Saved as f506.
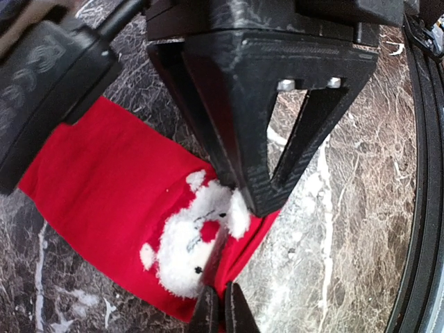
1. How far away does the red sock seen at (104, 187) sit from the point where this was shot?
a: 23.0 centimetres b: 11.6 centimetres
b
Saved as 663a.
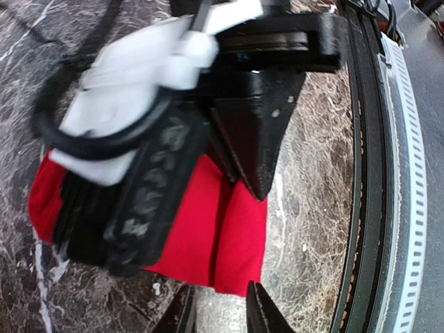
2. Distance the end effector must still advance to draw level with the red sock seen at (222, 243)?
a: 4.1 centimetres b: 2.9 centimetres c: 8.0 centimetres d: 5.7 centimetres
a
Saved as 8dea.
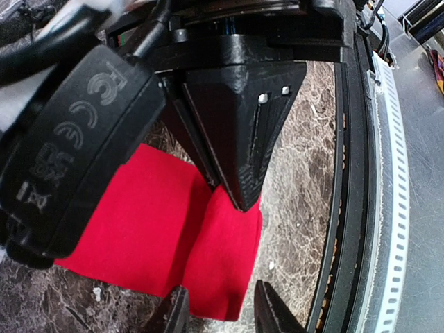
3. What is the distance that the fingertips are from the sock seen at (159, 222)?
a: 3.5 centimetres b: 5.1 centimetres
b
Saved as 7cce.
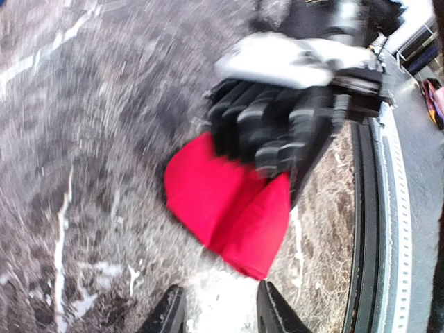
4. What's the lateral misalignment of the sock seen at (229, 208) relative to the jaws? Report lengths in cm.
0.6 centimetres right.
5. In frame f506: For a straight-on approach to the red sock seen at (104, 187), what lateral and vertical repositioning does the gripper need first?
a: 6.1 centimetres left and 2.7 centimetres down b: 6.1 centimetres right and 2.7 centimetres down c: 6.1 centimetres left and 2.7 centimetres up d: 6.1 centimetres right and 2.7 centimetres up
c
